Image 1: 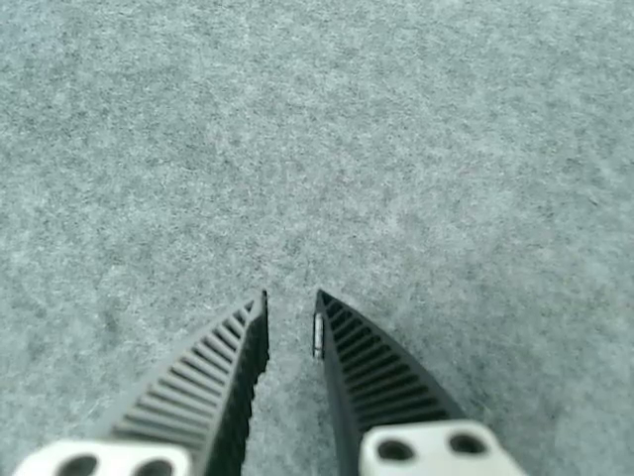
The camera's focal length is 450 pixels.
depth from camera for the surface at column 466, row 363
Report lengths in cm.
16.6 centimeters.
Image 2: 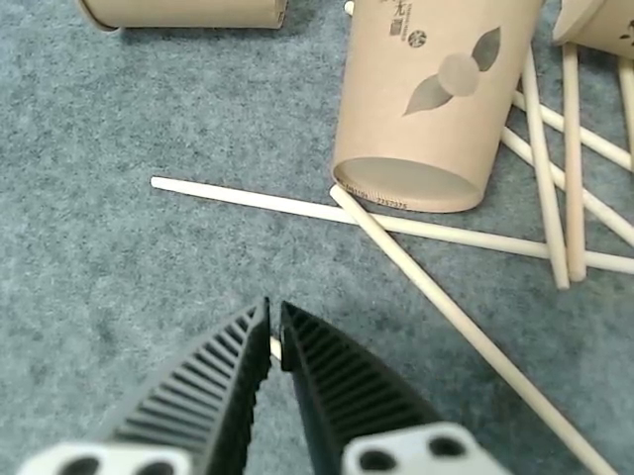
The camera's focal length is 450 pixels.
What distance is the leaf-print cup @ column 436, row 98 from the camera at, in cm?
12.7 centimeters.
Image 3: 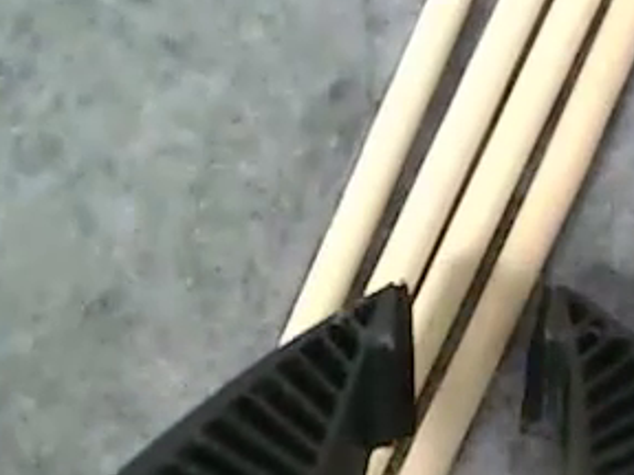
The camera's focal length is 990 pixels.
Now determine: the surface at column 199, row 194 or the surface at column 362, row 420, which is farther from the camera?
The surface at column 199, row 194.
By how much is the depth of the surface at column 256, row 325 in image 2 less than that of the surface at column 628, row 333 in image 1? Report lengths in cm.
6.3 centimeters.
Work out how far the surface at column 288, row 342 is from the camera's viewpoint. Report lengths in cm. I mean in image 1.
16.9 centimeters.
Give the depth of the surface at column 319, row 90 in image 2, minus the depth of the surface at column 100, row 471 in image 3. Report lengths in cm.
4.4 centimeters.
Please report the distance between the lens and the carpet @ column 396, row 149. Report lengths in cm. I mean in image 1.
20.2 centimeters.
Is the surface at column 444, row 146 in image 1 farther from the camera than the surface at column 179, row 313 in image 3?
Yes.
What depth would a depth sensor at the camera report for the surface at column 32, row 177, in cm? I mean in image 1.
19.0 centimeters.
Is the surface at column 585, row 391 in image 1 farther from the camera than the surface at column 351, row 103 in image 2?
Yes.
